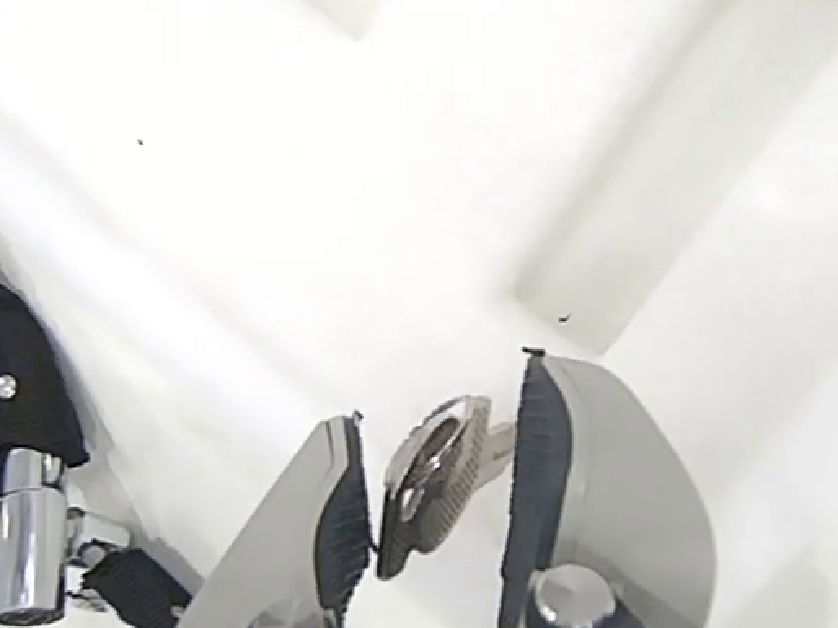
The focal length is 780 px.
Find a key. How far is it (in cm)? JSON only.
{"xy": [431, 478], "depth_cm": 11.8}
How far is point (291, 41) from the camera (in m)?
0.150
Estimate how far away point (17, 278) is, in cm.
23.6
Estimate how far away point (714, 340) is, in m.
0.134
